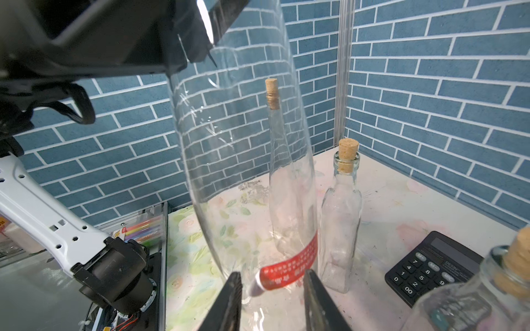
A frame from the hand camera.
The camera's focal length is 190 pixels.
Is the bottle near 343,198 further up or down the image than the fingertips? In the image, the bottle near 343,198 appears further up.
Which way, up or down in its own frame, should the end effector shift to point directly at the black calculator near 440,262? Go down.
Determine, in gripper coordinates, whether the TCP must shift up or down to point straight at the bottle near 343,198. Go down.
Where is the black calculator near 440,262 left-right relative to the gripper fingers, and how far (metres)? 0.317 metres right, roughly.
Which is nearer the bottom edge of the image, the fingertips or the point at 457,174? The fingertips are nearer the bottom of the image than the point at 457,174.
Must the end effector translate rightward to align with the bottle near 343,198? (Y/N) Y
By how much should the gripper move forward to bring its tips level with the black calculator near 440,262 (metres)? About 0.176 metres along the axis.
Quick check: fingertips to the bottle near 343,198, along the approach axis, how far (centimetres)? About 15.1 centimetres.
